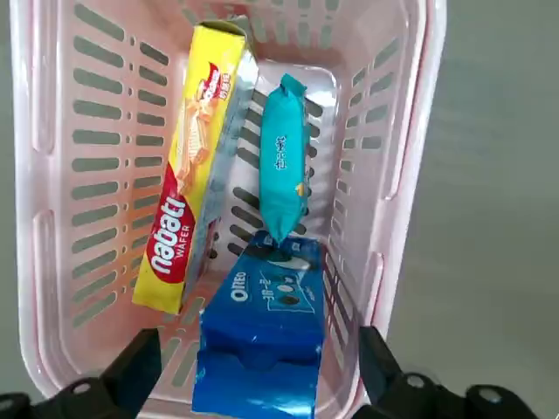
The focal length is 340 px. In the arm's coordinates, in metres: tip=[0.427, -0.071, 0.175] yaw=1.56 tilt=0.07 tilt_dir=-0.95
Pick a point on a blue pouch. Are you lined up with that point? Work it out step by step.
Blue pouch: at (262, 350)
Going straight down, the gripper lands at: (262, 329)
Gap right in the picture ≈ 0.000 m
Gap up in the picture ≈ -0.010 m
Picture right, in the arm's axes = (cos(yaw), sin(yaw)) = (cos(1.56), sin(1.56)) = (0.011, 1.000)
Picture up, in the arm's axes = (-sin(yaw), cos(yaw)) = (-1.000, 0.011)
Move = gap right · picture right + gap up · picture up = 0.000 · (0.011, 1.000) + (-0.010) · (-1.000, 0.011) = (0.010, 0.000) m
Target = tip + move = (0.427, -0.071) + (0.010, 0.000) = (0.437, -0.071) m
Distance to move = √(0.010² + 0.000²) = 0.010 m
Lined up (within 0.02 m)? 0.010 < 0.02, so yes
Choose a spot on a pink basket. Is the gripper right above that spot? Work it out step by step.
Pink basket: at (51, 175)
Going straight down, the gripper lands at: (262, 329)
Gap right in the picture ≈ -0.116 m
Gap up in the picture ≈ 0.070 m
Picture right, in the arm's axes = (cos(yaw), sin(yaw)) = (cos(1.56), sin(1.56)) = (0.011, 1.000)
Picture up, in the arm's axes = (-sin(yaw), cos(yaw)) = (-1.000, 0.011)
Move = gap right · picture right + gap up · picture up = -0.116 · (0.011, 1.000) + 0.070 · (-1.000, 0.011) = (-0.071, -0.115) m
Target = tip + move = (0.427, -0.071) + (-0.071, -0.115) = (0.356, -0.186) m
Distance to move = √((-0.071)² + (-0.115)²) = 0.135 m
Lined up (within 0.02 m)? 0.135 ≥ 0.02, so no
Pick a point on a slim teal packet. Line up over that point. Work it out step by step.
Slim teal packet: at (286, 170)
Going straight down, the gripper lands at: (262, 329)
Gap right in the picture ≈ 0.006 m
Gap up in the picture ≈ 0.067 m
Picture right, in the arm's axes = (cos(yaw), sin(yaw)) = (cos(1.56), sin(1.56)) = (0.011, 1.000)
Picture up, in the arm's axes = (-sin(yaw), cos(yaw)) = (-1.000, 0.011)
Move = gap right · picture right + gap up · picture up = 0.006 · (0.011, 1.000) + 0.067 · (-1.000, 0.011) = (-0.067, 0.007) m
Target = tip + move = (0.427, -0.071) + (-0.067, 0.007) = (0.360, -0.064) m
Distance to move = √((-0.067)² + 0.007²) = 0.067 m
Lined up before the move (within 0.02 m)? 0.067 ≥ 0.02, so no
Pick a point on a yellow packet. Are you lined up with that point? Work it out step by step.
Yellow packet: at (187, 215)
Going straight down, the gripper lands at: (262, 329)
Gap right in the picture ≈ -0.057 m
Gap up in the picture ≈ 0.040 m
Picture right, in the arm's axes = (cos(yaw), sin(yaw)) = (cos(1.56), sin(1.56)) = (0.011, 1.000)
Picture up, in the arm's axes = (-sin(yaw), cos(yaw)) = (-1.000, 0.011)
Move = gap right · picture right + gap up · picture up = -0.057 · (0.011, 1.000) + 0.040 · (-1.000, 0.011) = (-0.041, -0.057) m
Target = tip + move = (0.427, -0.071) + (-0.041, -0.057) = (0.386, -0.128) m
Distance to move = √((-0.041)² + (-0.057)²) = 0.070 m
Lined up (within 0.02 m)? 0.070 ≥ 0.02, so no
